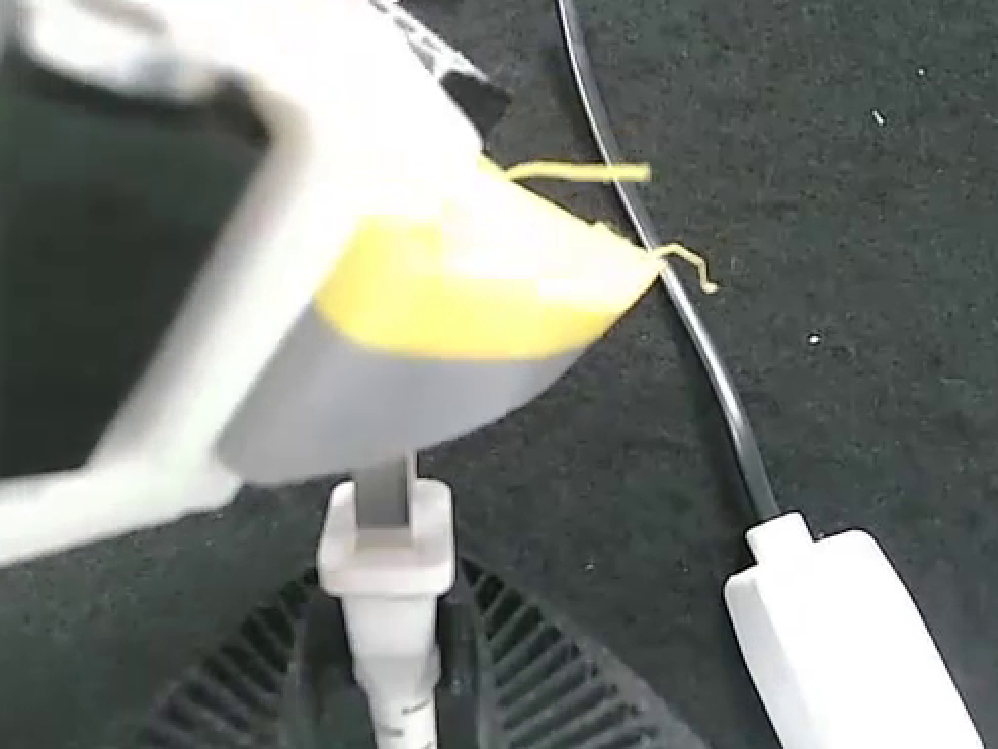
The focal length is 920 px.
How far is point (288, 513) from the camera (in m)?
0.18
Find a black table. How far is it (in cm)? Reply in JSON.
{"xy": [962, 229], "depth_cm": 22.2}
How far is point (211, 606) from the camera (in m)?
0.18
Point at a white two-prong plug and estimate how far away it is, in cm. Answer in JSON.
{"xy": [383, 563], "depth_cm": 10.9}
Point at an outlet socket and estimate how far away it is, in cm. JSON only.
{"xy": [855, 677], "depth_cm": 16.8}
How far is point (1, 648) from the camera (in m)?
0.17
